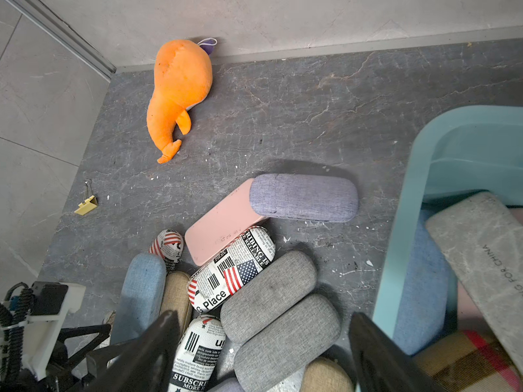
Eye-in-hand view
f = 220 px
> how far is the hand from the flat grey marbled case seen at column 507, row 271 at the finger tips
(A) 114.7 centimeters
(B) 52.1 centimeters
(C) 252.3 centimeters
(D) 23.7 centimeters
D
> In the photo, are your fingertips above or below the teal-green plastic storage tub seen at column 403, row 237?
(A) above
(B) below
B
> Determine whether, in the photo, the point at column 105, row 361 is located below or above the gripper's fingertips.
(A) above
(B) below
B
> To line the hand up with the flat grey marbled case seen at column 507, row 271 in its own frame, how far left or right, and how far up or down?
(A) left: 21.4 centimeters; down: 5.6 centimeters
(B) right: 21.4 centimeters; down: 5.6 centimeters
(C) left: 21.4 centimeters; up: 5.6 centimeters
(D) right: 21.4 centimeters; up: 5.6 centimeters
B
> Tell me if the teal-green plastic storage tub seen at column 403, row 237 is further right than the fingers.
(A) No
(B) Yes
B
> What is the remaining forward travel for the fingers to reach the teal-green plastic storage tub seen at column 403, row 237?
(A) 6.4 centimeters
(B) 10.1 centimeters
A
